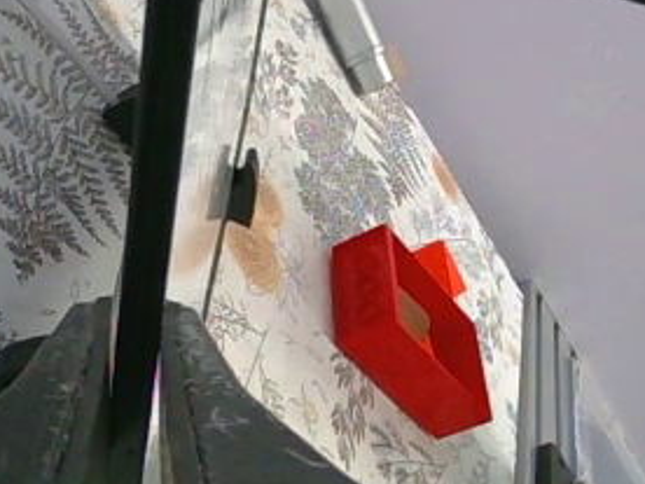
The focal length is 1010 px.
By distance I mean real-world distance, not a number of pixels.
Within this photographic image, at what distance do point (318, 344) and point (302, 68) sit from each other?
0.21 m

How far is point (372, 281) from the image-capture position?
1.631 ft

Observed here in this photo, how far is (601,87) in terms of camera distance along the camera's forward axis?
0.81 meters

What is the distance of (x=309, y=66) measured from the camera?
24.76 inches

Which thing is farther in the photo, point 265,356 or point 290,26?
point 290,26

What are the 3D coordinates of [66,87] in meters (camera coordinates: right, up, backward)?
(-0.098, 0.059, -0.372)

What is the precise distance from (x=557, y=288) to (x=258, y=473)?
830mm

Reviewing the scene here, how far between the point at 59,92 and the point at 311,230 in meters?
0.19

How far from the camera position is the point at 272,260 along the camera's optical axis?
1.531ft

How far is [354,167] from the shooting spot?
24.55 inches

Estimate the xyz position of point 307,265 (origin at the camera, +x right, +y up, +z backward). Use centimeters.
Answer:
(-1.0, -1.1, -49.7)

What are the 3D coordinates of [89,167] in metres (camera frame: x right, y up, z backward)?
(-0.086, 0.028, -0.363)

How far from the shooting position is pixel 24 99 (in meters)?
0.34

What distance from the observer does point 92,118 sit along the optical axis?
0.38 m

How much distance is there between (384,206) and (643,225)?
0.31 metres

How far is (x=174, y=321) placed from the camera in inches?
5.12

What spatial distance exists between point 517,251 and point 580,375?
114mm

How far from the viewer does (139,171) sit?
11.2cm

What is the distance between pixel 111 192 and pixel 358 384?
0.18 meters
